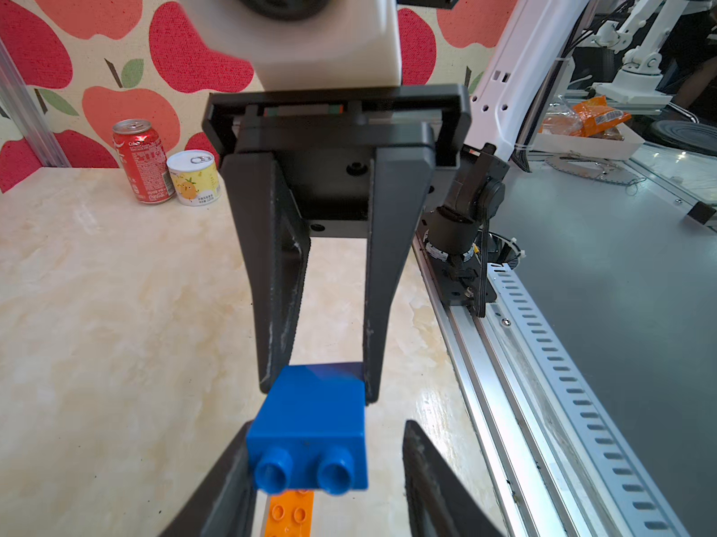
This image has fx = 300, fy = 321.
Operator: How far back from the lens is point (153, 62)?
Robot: approx. 52.5 centimeters
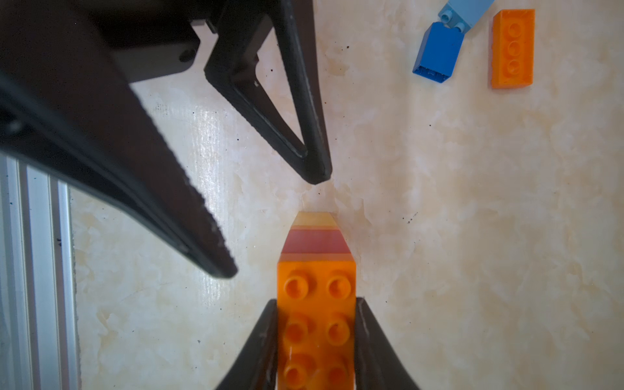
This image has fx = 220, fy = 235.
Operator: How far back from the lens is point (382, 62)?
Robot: approx. 21.5 centimeters
